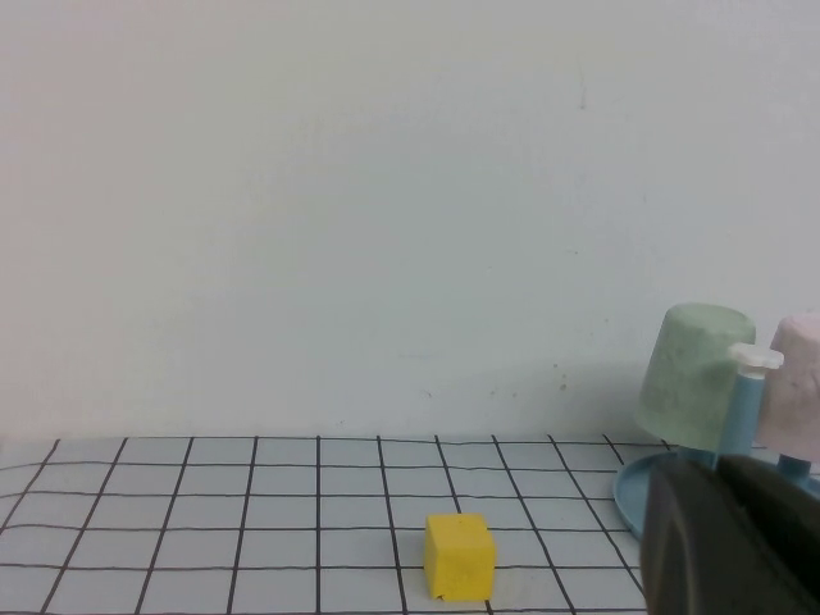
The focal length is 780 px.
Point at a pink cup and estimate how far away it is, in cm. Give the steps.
Pixel: (796, 385)
Endpoints: (789, 317), (789, 454)
Apparent size = 454 − 317 = 137 px
Real size ≈ 8.8 cm
Distance = focal length × real size / apparent size = 780 × 8.8 / 137 = 50.1 cm
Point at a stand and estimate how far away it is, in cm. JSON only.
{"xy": [636, 488], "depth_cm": 58.7}
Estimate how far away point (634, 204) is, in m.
0.606
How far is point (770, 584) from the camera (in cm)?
7.9
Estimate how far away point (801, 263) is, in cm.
64.1
